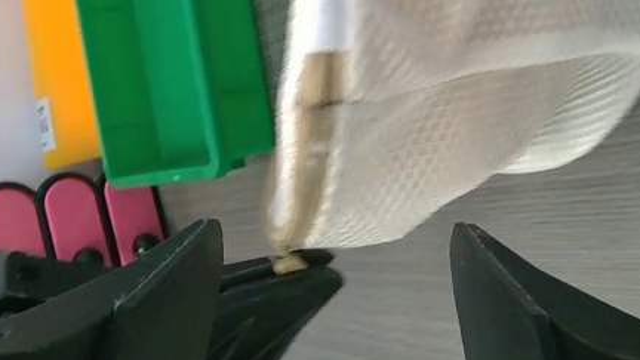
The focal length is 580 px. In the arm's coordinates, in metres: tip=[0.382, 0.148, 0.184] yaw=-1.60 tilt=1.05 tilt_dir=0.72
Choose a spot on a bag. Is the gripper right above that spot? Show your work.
Bag: pixel (491, 46)
Spot straight below the gripper: (629, 160)
Gap right in the image ≈ -0.004 m
Gap up in the image ≈ 0.048 m
Image right, in the arm's axes = (cos(yaw), sin(yaw)) = (cos(-1.60), sin(-1.60)) = (-0.029, -1.000)
Image up, in the arm's axes = (-sin(yaw), cos(yaw)) = (1.000, -0.029)
Move = gap right × image right + gap up × image up = -0.004 × (-0.029, -1.000) + 0.048 × (1.000, -0.029) = (0.048, 0.003) m
Goal = tip + move = (0.382, 0.148) + (0.048, 0.003) = (0.430, 0.151) m
Length of the move = √(0.048² + 0.003²) = 0.048 m
Lined up (within 0.02 m)? 0.048 ≥ 0.02, so no
